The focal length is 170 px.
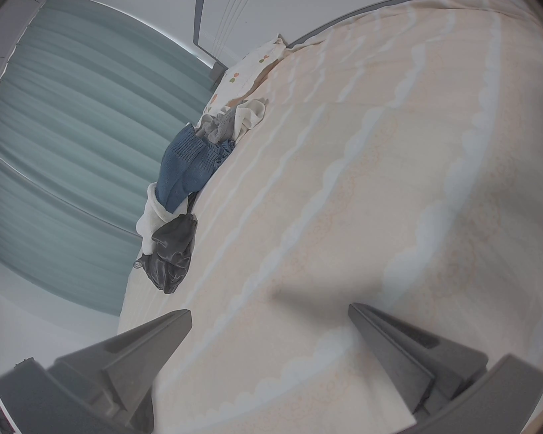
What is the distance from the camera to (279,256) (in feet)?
0.441

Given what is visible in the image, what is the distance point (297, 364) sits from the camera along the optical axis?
0.272ft

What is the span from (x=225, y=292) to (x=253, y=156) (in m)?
0.197

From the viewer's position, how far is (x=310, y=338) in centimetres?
8.7

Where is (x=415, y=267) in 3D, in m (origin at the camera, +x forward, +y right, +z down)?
(0.067, 0.070, 0.024)

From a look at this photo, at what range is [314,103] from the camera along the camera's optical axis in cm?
20.2

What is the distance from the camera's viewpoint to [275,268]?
0.432 ft

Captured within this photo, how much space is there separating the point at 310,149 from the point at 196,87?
5.268ft

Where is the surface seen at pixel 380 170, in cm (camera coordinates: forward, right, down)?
(10.1, 7.2, -3.1)

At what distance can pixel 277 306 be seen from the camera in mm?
114

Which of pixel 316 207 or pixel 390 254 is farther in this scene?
pixel 316 207

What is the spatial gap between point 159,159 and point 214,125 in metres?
1.325

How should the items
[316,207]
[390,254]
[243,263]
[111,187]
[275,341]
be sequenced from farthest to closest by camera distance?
[111,187] > [243,263] > [316,207] > [275,341] > [390,254]

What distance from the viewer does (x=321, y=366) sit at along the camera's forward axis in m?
0.074

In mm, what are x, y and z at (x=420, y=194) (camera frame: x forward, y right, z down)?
(77, 82, -13)

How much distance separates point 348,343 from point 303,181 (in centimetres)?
12.7

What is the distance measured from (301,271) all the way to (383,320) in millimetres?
61

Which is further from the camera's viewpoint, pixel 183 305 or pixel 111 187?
pixel 111 187

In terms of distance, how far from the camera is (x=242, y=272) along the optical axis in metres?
0.158

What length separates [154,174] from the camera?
4.404ft

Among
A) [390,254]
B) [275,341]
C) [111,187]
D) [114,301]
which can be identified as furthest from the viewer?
[114,301]

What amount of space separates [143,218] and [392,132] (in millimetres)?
457
